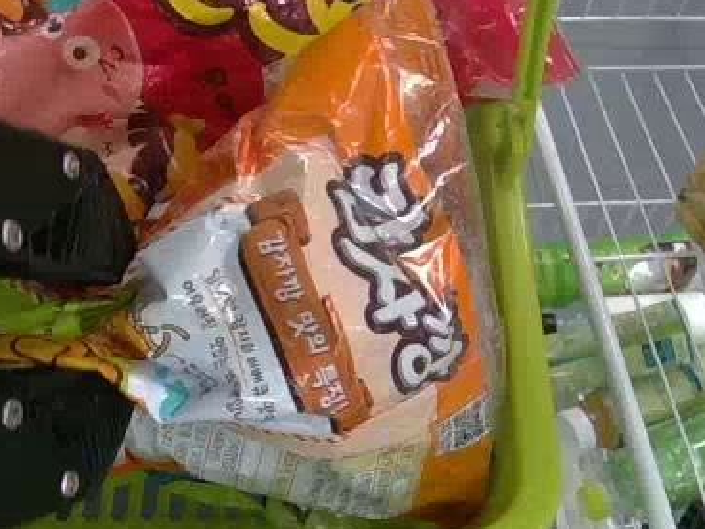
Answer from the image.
depth reading for pixel (90, 361) (m) = 0.152
distance from pixel (90, 361) to pixel (163, 309) (m) = 0.017
pixel (163, 309) z distance from camera (m) = 0.158
larger camera distance pixel (10, 505) or pixel (698, 503) = pixel (698, 503)
sensor-to-pixel (635, 359) distance (m) = 0.631
